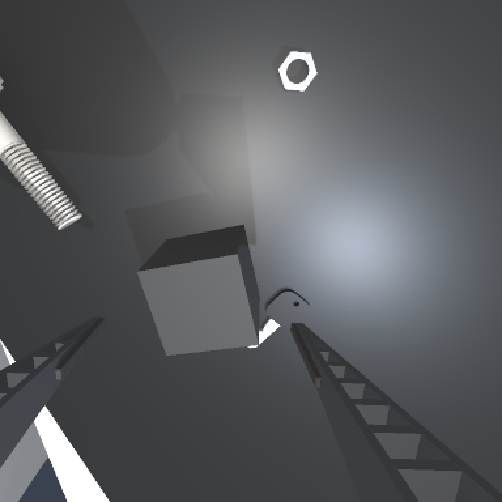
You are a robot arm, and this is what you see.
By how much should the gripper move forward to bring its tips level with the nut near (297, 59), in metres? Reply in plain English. The remaining forward travel before the fingers are even with the nut near (297, 59) is 0.037 m.
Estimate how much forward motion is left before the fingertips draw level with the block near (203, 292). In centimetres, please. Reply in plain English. Projected onto the approach axis, the distance from the fingertips to the block near (203, 292) comes to 1.3 cm.
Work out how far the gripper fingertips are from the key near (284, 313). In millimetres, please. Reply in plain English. From the end effector fingertips to the key near (284, 313) it is 80 mm.
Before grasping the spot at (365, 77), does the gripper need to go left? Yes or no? No.
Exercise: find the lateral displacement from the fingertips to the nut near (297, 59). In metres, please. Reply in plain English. The sideways correction needed to align the end effector with the nut near (297, 59) is 0.047 m to the right.
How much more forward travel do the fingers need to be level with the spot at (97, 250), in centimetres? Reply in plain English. In the gripper's forward direction, the gap from the tips to the spot at (97, 250) measures 7.2 cm.
